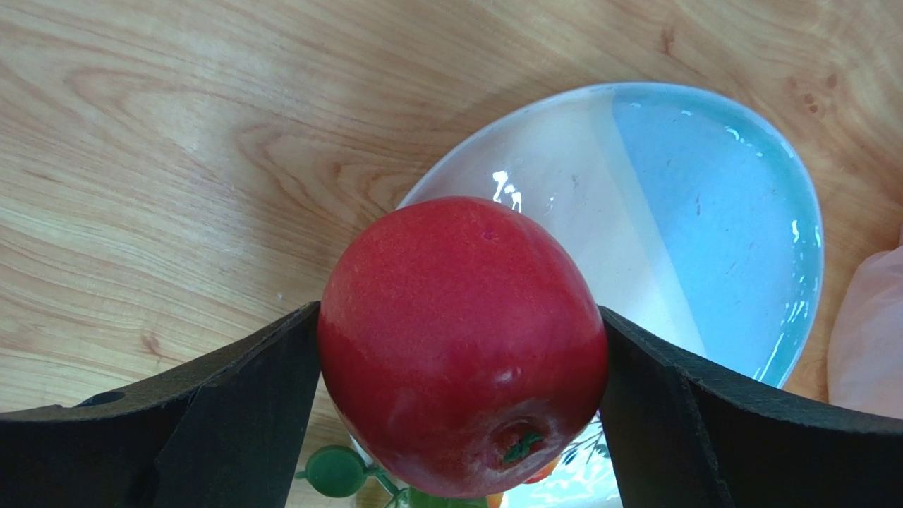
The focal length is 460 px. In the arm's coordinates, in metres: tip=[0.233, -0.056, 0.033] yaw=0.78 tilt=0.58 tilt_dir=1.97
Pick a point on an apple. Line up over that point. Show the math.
Apple: at (464, 344)
Where the gripper would land: (455, 316)
Offset right in the picture ≈ -0.009 m
Offset up in the picture ≈ 0.019 m (as if seen from straight overhead; perspective puts the point's pixel below the landing spot)
Picture right, in the arm's axes = (cos(yaw), sin(yaw)) = (cos(0.78), sin(0.78)) = (0.711, 0.703)
Picture up, in the arm's axes = (-sin(yaw), cos(yaw)) = (-0.703, 0.711)
Move = offset right · picture right + offset up · picture up = -0.009 · (0.711, 0.703) + 0.019 · (-0.703, 0.711) = (-0.020, 0.007) m
Target = tip + move = (0.233, -0.056) + (-0.020, 0.007) = (0.213, -0.049) m
Length of the move = √((-0.020)² + 0.007²) = 0.021 m
Lined up before the move (within 0.02 m)? 0.021 ≥ 0.02, so no
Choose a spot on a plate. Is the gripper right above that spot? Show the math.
Plate: at (721, 212)
Where the gripper would land: (455, 316)
Offset right in the picture ≈ 0.112 m
Offset up in the picture ≈ 0.025 m
Picture right, in the arm's axes = (cos(yaw), sin(yaw)) = (cos(0.78), sin(0.78)) = (0.711, 0.703)
Picture up, in the arm's axes = (-sin(yaw), cos(yaw)) = (-0.703, 0.711)
Move = offset right · picture right + offset up · picture up = 0.112 · (0.711, 0.703) + 0.025 · (-0.703, 0.711) = (0.062, 0.097) m
Target = tip + move = (0.233, -0.056) + (0.062, 0.097) = (0.295, 0.041) m
Length of the move = √(0.062² + 0.097²) = 0.115 m
Lined up (within 0.02 m)? 0.115 ≥ 0.02, so no
